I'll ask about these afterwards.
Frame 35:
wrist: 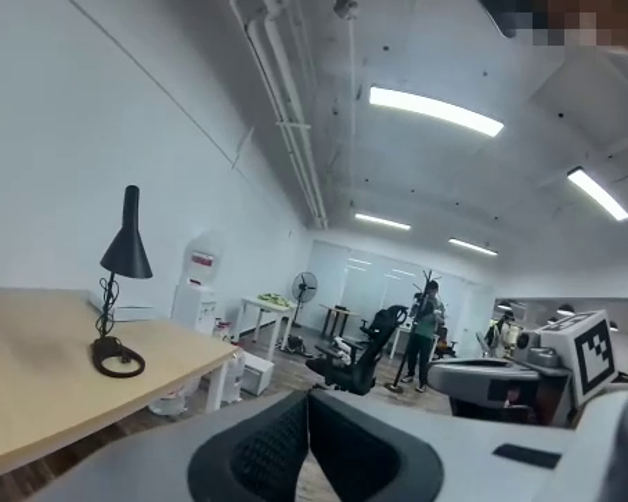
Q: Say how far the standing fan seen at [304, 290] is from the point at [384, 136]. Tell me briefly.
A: Roughly 3.79 metres in a straight line.
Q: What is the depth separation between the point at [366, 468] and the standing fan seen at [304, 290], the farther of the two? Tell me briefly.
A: Around 5.13 metres, I think.
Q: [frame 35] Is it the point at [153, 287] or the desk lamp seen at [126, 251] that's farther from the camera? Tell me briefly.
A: The point at [153, 287].
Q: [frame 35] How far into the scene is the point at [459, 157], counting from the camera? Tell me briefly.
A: Looks like 3.06 metres.
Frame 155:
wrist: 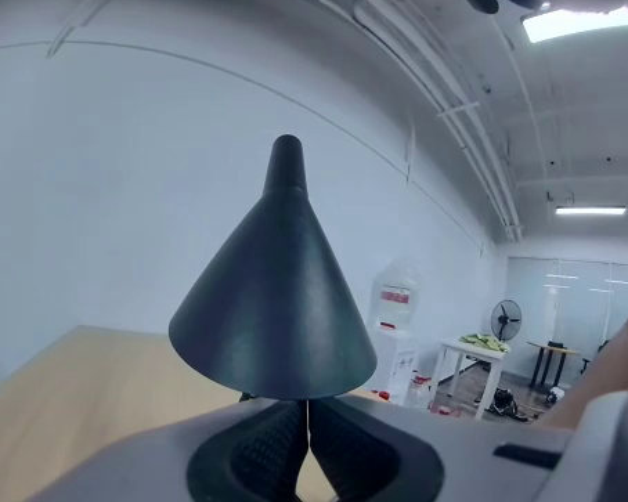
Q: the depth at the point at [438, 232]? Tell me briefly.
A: About 2.15 metres.
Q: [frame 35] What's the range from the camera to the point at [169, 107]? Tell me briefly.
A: Looks like 1.18 metres.
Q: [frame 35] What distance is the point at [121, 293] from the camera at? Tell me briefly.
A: About 1.08 metres.
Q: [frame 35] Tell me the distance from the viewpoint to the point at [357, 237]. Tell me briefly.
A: About 5.31 metres from the camera.
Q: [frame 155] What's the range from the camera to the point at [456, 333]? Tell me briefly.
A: Somewhere near 2.55 metres.
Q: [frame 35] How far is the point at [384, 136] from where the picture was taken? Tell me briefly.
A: 3.27 metres or so.
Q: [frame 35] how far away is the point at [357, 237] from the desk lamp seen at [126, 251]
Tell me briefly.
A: My estimate is 5.15 metres.
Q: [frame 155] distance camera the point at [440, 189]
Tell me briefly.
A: I'd estimate 2.22 metres.
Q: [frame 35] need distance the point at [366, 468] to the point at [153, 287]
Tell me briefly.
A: Roughly 1.85 metres.
